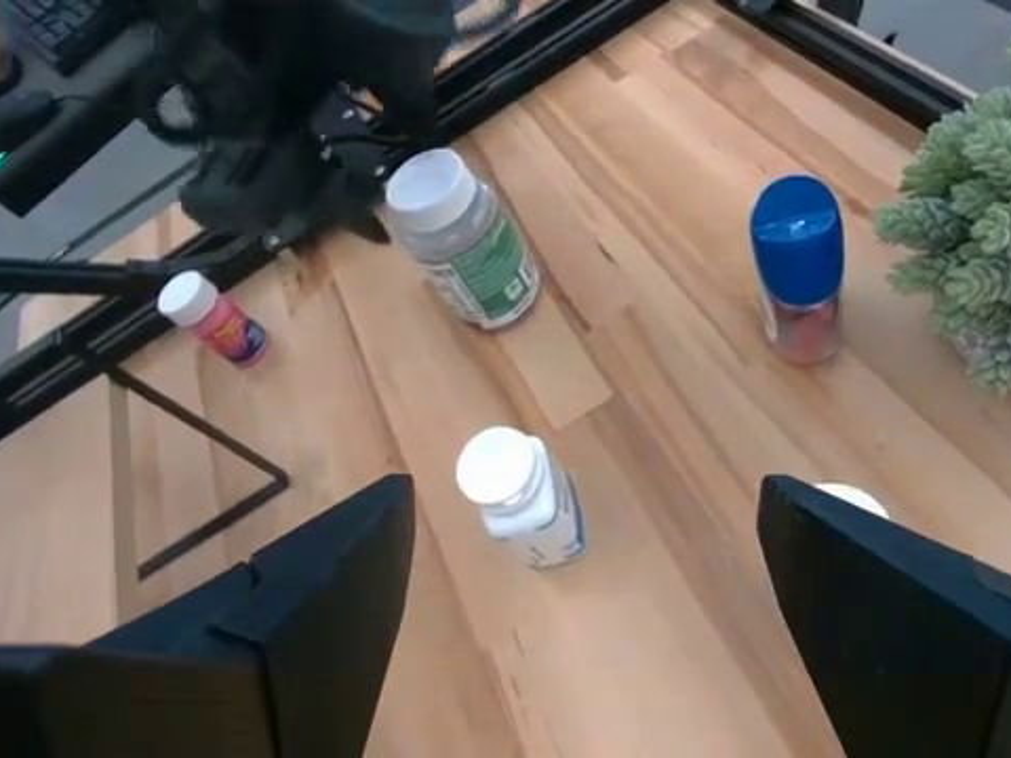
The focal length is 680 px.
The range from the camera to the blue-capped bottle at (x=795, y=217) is 312 millimeters.
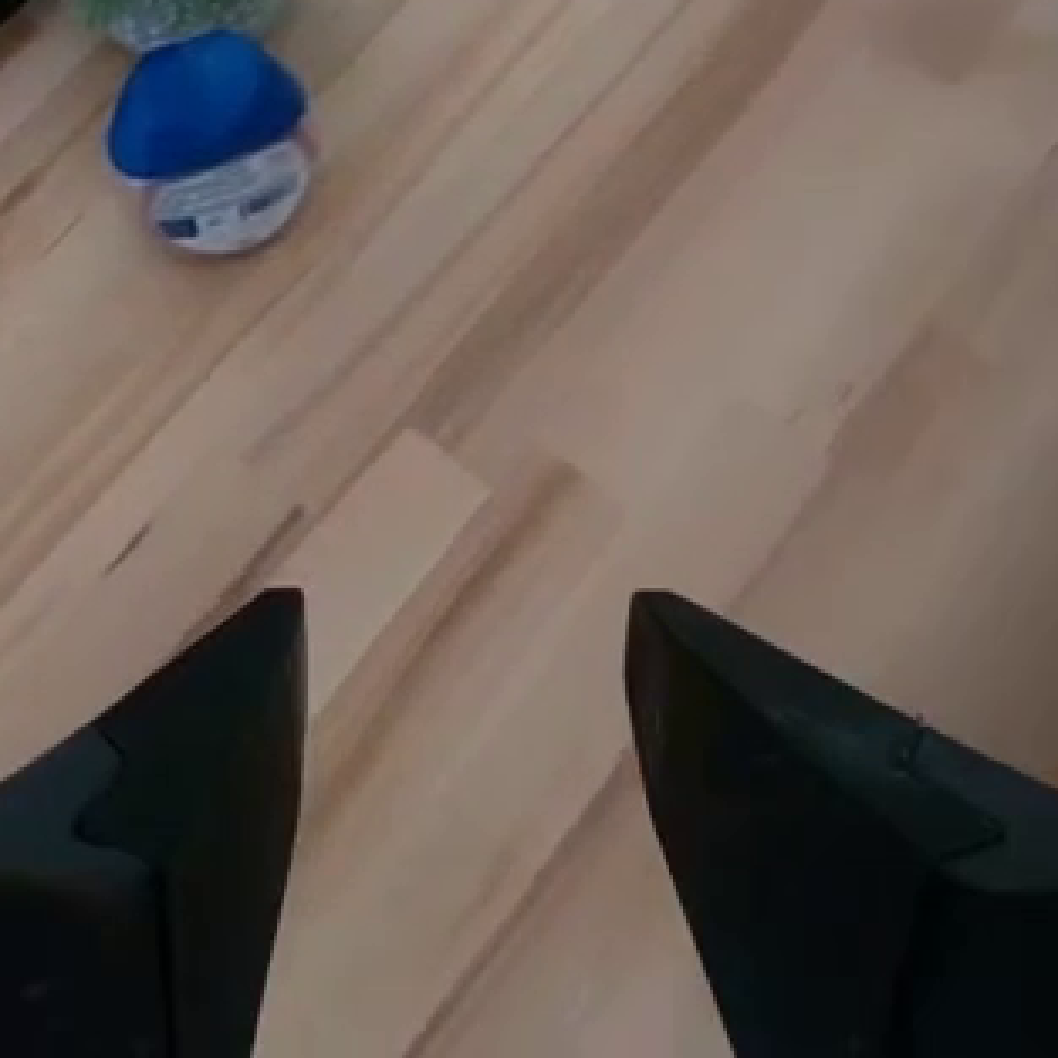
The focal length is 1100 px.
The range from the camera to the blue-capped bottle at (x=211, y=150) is 370 millimeters.
